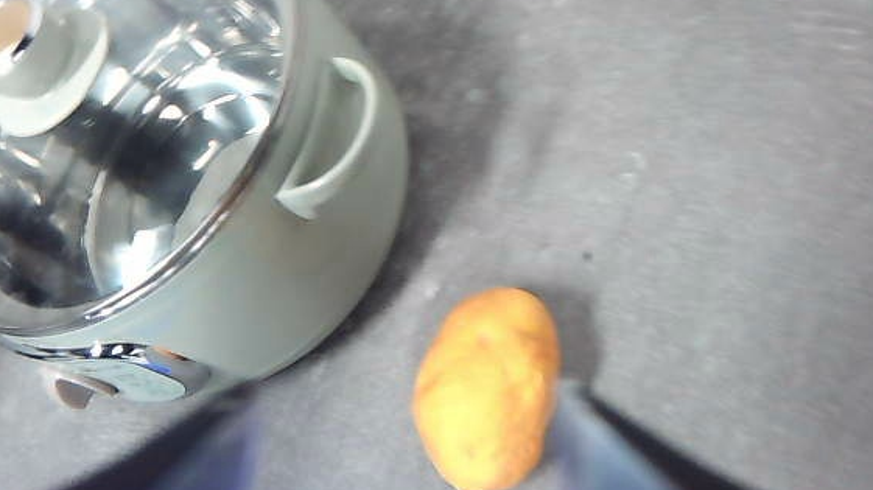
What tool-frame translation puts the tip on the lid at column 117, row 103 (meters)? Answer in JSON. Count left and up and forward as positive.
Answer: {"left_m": 0.183, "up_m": 0.004, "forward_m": 0.337}
